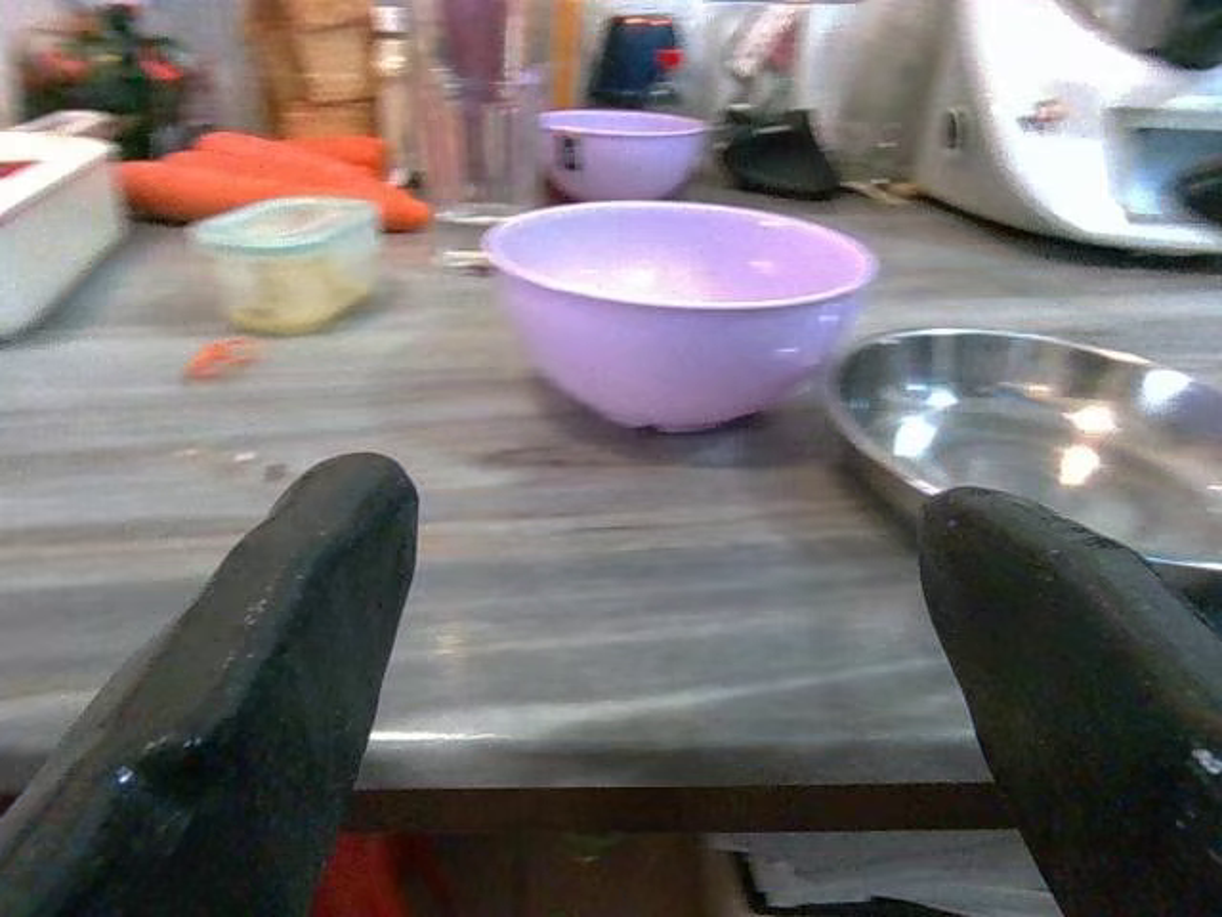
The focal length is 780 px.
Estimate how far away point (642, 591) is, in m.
0.22
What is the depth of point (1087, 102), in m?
0.52
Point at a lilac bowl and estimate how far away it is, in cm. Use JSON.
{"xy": [676, 316], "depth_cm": 22.6}
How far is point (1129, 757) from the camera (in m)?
0.06
